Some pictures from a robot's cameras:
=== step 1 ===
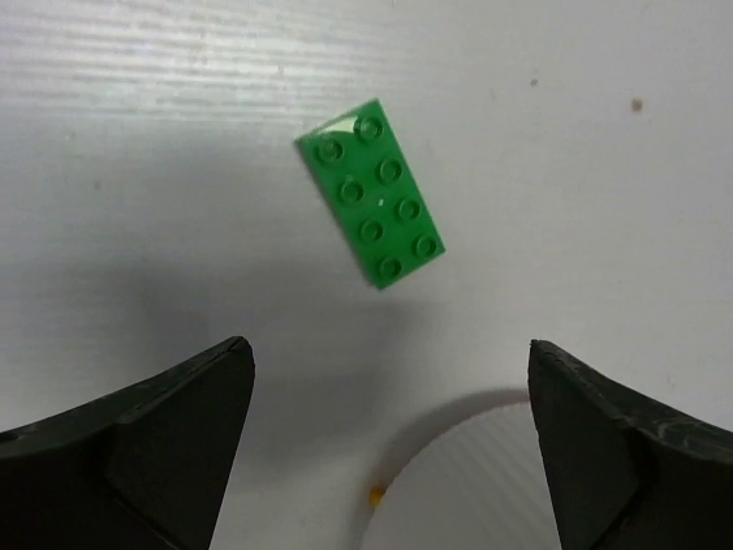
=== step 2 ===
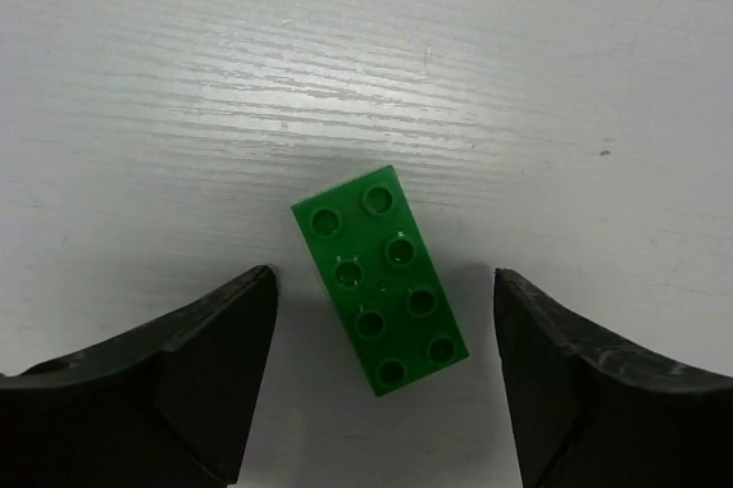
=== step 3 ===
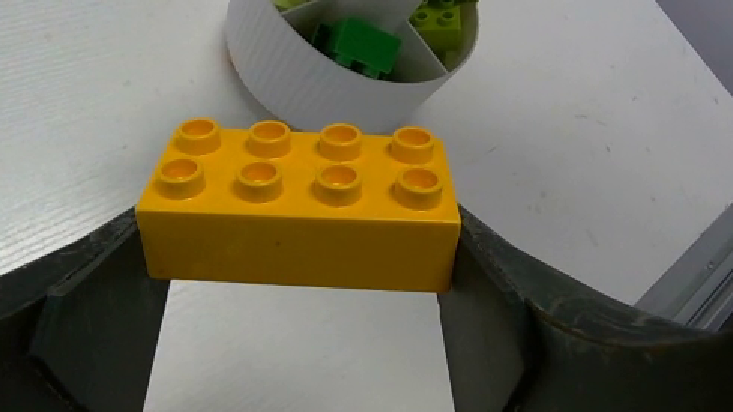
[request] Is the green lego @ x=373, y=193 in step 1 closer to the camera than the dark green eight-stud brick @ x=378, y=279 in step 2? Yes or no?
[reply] No
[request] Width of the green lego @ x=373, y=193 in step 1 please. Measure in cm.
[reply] 3.3 centimeters
